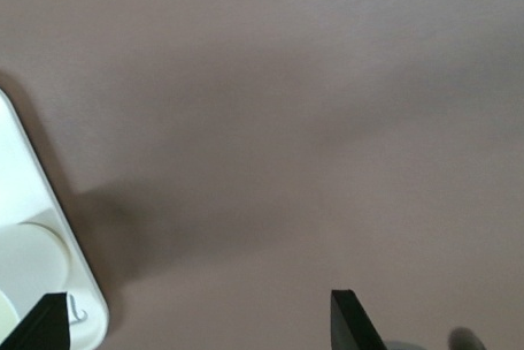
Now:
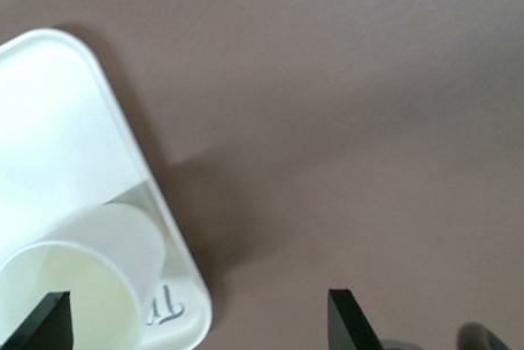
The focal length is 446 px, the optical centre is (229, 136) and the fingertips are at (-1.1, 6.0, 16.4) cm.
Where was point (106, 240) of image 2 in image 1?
[0, 264]
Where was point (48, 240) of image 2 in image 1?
out of view
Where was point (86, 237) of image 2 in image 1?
out of view
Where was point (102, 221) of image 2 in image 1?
[6, 245]
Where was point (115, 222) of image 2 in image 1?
[17, 245]
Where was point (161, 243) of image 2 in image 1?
[64, 260]
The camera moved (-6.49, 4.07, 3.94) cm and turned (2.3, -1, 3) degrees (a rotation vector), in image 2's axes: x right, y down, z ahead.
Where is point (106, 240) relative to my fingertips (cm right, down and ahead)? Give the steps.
Same point in image 1: (0, 264)
Lens distortion: small
Corrected for the turn = (0, 264) rotated by (-2.3, 1, -3) degrees = (14, 294)
Parallax in x = 14 - 106 = -92 px
Pixels from centre = 14 - 229 = -215 px
Depth = (focal length * move right - pixels from centre * move ahead) / parallax = (446 * (-6.49) - (-215) * 3.94) / (-92) = (-2894.54 - (-847.1)) / (-92) = -2047.44 / (-92) = 22.3 cm
Right of the camera = (x - centre x) * depth / focal length = (106 - 229) * 22.3 / 446 = -6.2 cm
Down from the camera = (y - centre y) * depth / focal length = (240 - 136) * 22.3 / 446 = 5.2 cm
Offset = (right, down, depth) - fingertips = (-6.2, 5.2, 22.3) - (-1.1, 6.0, 16.4) = (-5.1, -0.8, 5.9) cm
Between the fingers? no
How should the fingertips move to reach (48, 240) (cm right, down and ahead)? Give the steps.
Same point in image 1: out of view, so can't triangulate
Depth by eye ≈ 20.1 cm
Right of the camera = (x - centre x) * depth / focal length = (48 - 229) * 20.1 / 446 = -8.2 cm
Down from the camera = (y - centre y) * depth / focal length = (240 - 136) * 20.1 / 446 = 4.7 cm
Offset = (right, down, depth) - fingertips = (-8.2, 4.7, 20.1) - (-1.1, 6.0, 16.4) = (-7.1, -1.3, 3.7) cm
Between the fingers? no
